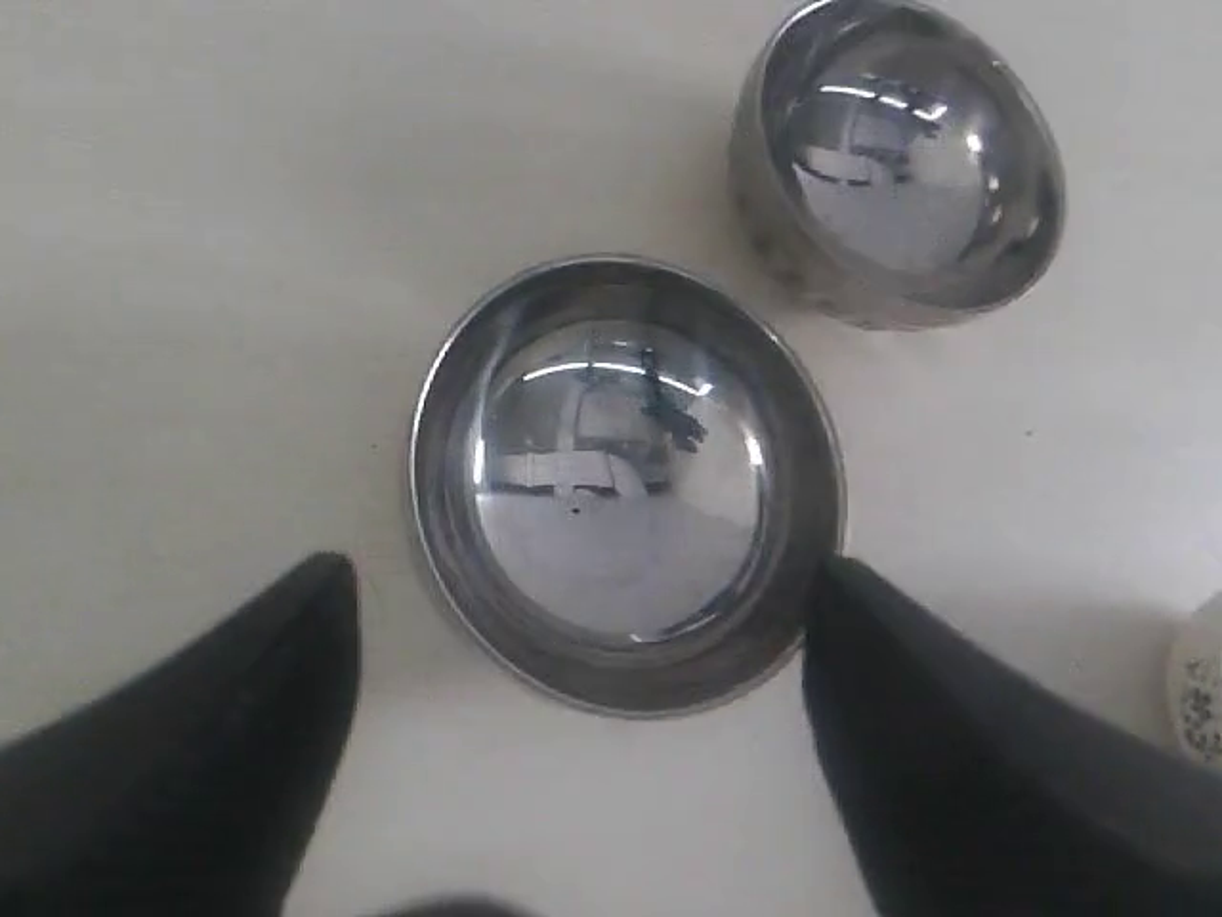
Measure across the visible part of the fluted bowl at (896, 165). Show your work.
Actual size ≈ 13.3 cm
Opposite edges: (730, 164), (1060, 164)
Size in the image = 1060 - 730 = 330 px
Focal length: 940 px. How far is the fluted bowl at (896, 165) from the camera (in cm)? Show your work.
Depth = focal length · actual size / size in the image = 940 · 13.3 / 330 = 37.9 cm
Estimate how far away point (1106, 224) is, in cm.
46.7
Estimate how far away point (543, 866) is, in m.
0.295
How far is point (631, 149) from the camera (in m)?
0.392
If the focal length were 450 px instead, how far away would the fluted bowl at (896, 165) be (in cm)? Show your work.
Depth = focal length · actual size / size in the image = 450 · 13.3 / 330 = 18.1 cm
